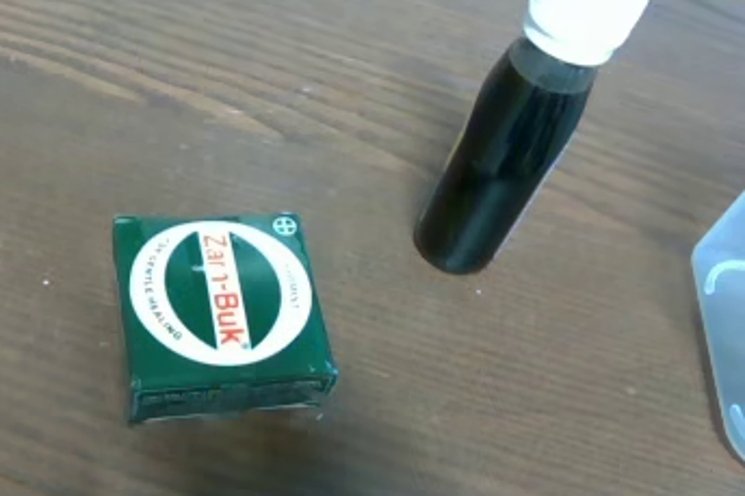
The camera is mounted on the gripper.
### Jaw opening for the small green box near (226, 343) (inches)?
It measures about 2.3 in.

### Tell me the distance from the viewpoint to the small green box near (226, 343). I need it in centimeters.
Looks like 20.7 cm.

